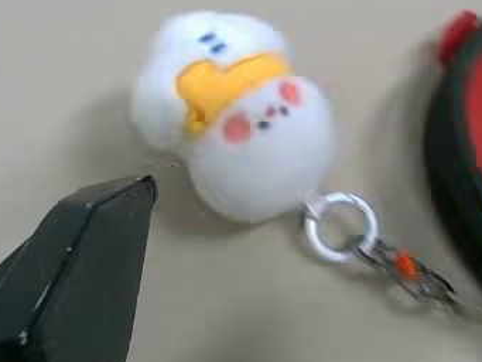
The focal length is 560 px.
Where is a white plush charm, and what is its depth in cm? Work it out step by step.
Position in the image: (221, 101)
Endpoints: (158, 31), (315, 192)
Apparent span = √((315 − 158)² + (192 − 31)²) = 225 px
Real span ≈ 7.2 cm
Distance from the camera = focal length × real span ÷ apparent span = 560 × 7.2 ÷ 225 = 17.9 cm
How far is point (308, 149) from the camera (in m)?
0.165
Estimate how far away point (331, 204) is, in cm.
17.5
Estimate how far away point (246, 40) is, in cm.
17.4
